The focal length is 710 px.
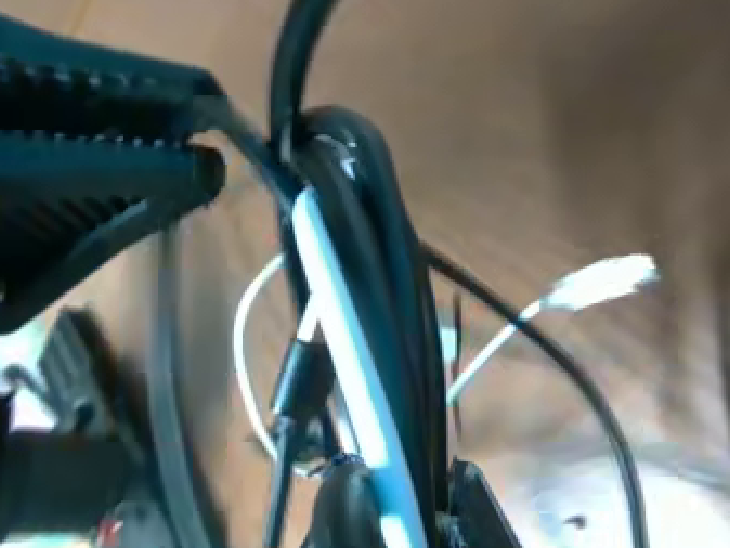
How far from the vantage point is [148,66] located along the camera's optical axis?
15.7 centimetres

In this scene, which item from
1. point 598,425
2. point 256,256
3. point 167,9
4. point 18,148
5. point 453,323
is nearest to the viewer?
point 18,148

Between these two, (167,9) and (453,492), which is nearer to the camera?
(453,492)

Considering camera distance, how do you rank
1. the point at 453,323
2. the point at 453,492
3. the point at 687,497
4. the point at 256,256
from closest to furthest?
1. the point at 453,492
2. the point at 687,497
3. the point at 453,323
4. the point at 256,256

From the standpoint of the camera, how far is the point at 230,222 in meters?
0.479

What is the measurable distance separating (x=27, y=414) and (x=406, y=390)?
572 mm

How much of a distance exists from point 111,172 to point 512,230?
0.650ft

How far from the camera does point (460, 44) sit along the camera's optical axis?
35.7cm

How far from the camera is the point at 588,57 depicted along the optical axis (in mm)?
297

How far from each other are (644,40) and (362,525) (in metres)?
0.263

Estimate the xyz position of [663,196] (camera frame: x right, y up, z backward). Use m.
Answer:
(0.112, 0.029, -0.257)

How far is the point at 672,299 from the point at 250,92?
0.349 m

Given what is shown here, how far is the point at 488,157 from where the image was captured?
0.325 metres

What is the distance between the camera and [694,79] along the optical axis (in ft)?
0.852

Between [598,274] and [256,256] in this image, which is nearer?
[598,274]

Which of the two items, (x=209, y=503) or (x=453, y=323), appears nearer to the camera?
(x=453, y=323)

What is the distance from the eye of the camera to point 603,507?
0.246 metres

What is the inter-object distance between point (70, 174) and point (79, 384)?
43.5 cm

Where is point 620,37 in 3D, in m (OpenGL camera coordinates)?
(0.107, 0.098, -0.287)

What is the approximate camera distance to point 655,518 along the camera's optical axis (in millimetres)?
232

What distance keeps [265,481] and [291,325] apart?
0.285ft

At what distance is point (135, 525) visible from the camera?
1.410 ft

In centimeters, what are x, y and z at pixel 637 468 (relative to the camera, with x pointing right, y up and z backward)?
(9.5, -6.8, -24.0)
